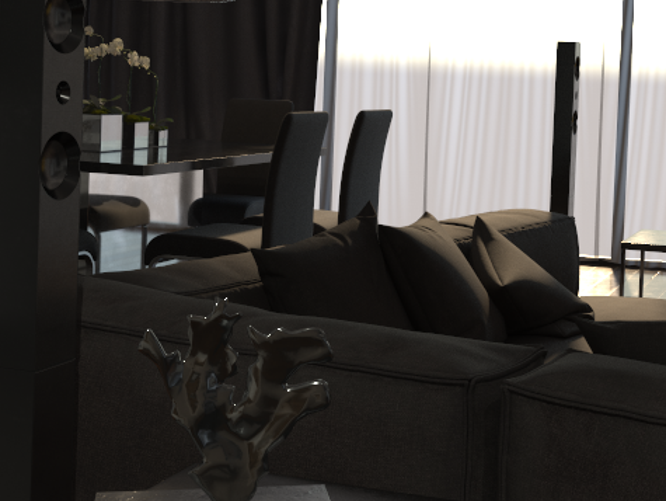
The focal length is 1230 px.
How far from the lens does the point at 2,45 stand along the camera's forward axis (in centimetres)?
173

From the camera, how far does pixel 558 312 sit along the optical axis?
3.25 m

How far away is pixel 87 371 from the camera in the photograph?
2.20m

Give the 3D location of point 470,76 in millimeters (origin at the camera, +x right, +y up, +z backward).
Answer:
(853, 1082, -7599)

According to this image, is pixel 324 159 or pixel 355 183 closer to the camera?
pixel 355 183

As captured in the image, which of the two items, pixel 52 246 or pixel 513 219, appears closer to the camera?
pixel 52 246

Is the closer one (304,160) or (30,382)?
(30,382)

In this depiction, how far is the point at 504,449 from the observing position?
5.86 ft

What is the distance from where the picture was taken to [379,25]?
778 cm

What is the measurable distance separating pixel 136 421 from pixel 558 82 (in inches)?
109

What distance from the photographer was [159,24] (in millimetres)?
7899

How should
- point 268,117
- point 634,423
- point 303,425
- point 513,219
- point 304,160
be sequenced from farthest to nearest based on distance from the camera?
point 268,117 > point 304,160 > point 513,219 > point 303,425 > point 634,423

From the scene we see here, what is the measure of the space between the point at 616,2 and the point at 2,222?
6096 mm

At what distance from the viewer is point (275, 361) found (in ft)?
4.82

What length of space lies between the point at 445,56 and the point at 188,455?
590 centimetres

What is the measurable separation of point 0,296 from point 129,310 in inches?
18.3

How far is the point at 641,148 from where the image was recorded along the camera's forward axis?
7326mm

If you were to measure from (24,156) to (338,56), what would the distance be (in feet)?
20.5

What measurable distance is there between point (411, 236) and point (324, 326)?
0.89 metres

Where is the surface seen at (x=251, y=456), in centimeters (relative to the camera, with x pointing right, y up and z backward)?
(-9, -24, -149)

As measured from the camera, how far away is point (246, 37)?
308 inches

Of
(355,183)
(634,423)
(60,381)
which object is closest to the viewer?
(634,423)

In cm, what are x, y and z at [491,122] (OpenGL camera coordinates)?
(98, 79, -759)
